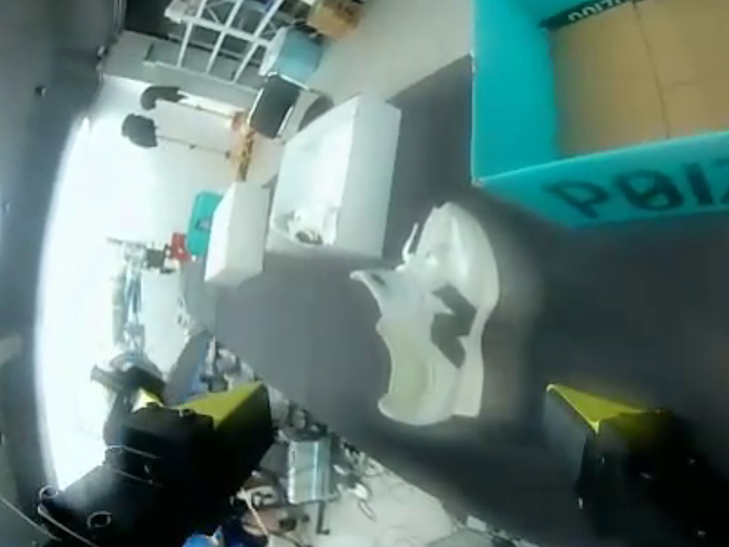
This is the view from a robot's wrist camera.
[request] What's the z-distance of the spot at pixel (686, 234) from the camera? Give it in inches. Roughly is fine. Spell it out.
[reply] Ten inches
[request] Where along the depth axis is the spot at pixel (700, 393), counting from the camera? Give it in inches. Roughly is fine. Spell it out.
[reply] Nine inches
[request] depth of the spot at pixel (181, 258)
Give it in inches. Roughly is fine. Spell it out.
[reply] One hundred fifty-two inches
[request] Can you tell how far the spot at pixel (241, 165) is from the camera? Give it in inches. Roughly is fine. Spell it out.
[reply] One hundred seventy-four inches
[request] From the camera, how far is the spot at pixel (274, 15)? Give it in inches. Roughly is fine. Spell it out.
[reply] One hundred thirty-eight inches
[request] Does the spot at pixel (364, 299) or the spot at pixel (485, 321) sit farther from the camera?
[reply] The spot at pixel (364, 299)
